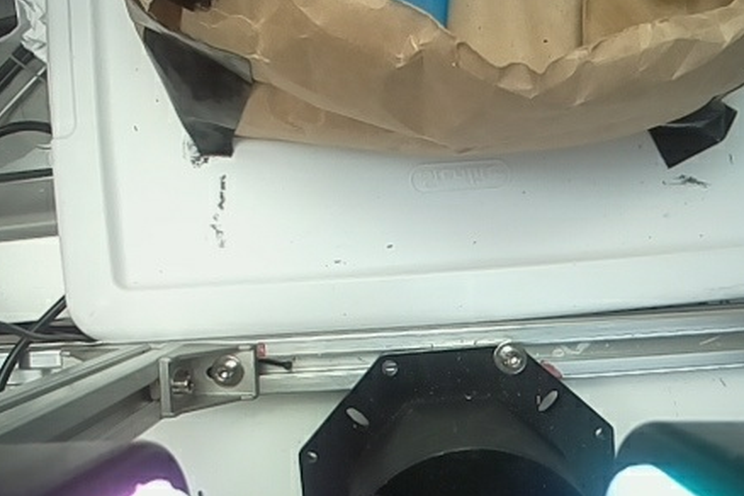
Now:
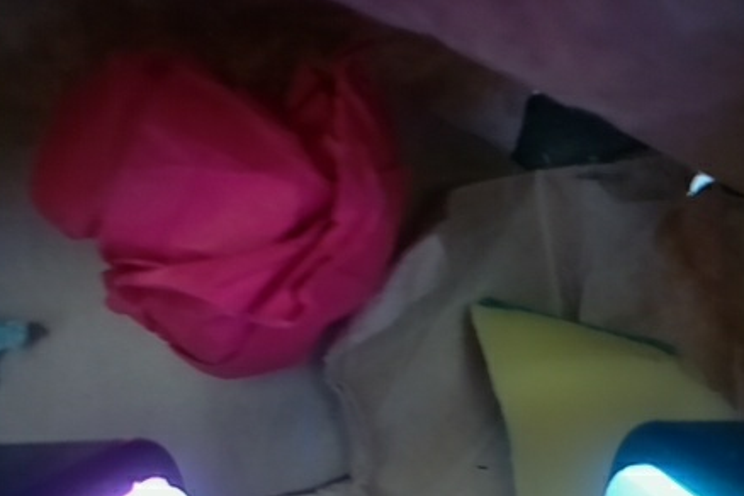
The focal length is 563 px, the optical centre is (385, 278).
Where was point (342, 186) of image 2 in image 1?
out of view
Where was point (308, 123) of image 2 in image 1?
out of view
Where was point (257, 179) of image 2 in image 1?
out of view
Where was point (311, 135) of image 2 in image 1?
out of view
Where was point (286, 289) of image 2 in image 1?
out of view
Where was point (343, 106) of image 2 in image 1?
out of view
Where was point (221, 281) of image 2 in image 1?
out of view
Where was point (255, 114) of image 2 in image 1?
out of view
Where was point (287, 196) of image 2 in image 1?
out of view
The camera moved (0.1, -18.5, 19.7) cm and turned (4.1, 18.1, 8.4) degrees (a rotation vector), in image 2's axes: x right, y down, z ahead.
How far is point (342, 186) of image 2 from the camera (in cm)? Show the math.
Match in image 1: out of view, so can't triangulate
Estimated depth ≈ 7.3 cm
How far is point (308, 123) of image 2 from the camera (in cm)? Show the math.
Match in image 1: out of view, so can't triangulate
Estimated depth ≈ 7.7 cm
